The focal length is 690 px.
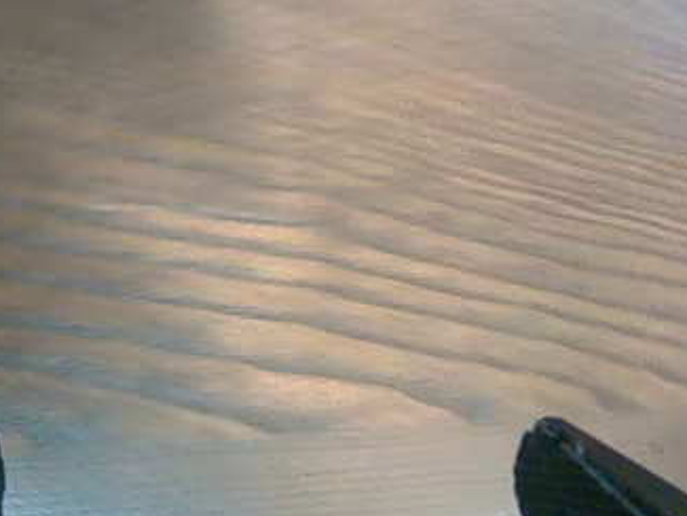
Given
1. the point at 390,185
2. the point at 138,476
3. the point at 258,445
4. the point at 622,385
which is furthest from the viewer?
the point at 622,385

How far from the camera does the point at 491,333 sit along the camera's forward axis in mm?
286

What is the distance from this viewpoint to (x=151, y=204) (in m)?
0.20

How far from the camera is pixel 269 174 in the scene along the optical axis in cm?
22.5

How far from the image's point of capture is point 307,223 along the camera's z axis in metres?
0.23

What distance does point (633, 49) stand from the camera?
1.096ft

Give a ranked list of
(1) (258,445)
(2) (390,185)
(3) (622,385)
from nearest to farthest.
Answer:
1. (1) (258,445)
2. (2) (390,185)
3. (3) (622,385)

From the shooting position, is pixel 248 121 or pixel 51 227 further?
pixel 248 121

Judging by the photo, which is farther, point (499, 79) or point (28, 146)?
point (499, 79)

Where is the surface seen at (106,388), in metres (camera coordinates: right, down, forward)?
(-0.070, 0.038, 0.197)

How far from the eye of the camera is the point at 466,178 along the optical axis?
0.28 m

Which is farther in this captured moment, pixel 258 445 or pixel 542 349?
pixel 542 349

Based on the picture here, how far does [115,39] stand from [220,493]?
14.5cm

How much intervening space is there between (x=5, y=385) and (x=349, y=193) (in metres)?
0.13

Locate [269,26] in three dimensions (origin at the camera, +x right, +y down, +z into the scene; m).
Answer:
(-0.025, -0.077, 0.222)

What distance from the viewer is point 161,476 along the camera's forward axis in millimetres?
208

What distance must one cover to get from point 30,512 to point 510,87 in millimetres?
233

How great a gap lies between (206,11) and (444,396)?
167mm

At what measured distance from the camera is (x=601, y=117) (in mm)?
322

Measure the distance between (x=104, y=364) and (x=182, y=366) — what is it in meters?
0.03

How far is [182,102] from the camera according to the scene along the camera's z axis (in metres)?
0.21

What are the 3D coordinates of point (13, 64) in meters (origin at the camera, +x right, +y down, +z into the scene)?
(-0.091, -0.053, 0.177)

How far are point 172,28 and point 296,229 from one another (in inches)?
3.02
